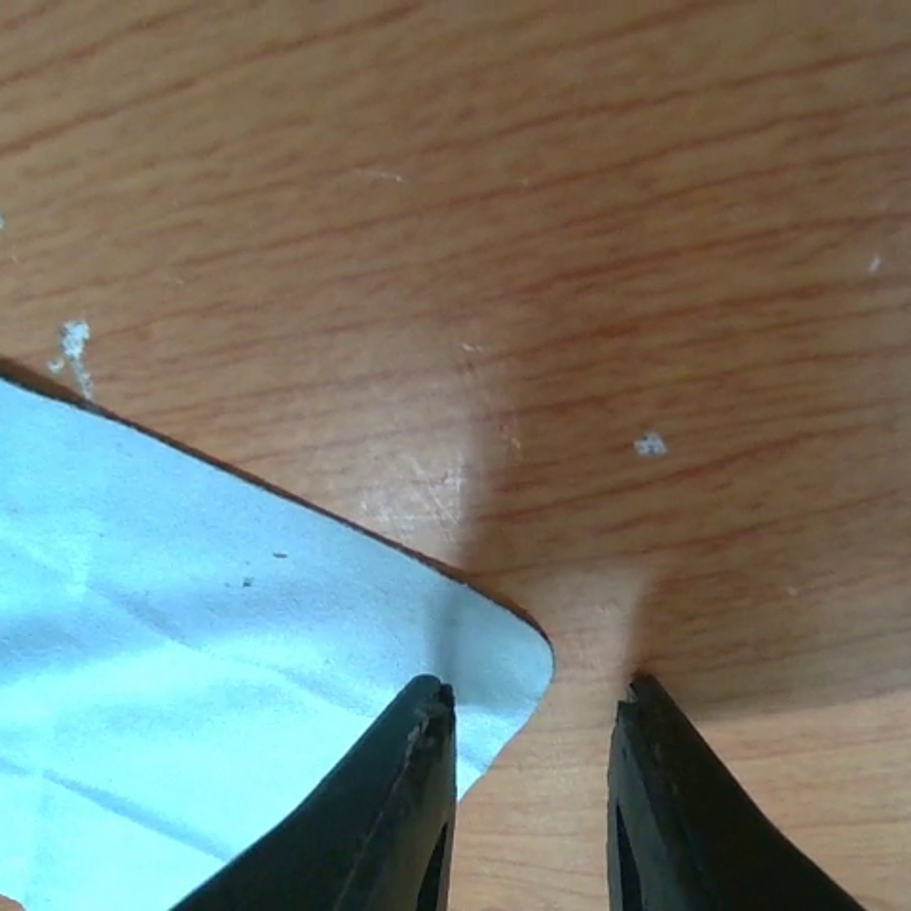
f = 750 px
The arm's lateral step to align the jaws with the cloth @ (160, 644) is 5.4 cm left.
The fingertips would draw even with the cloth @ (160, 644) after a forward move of 1.1 cm.
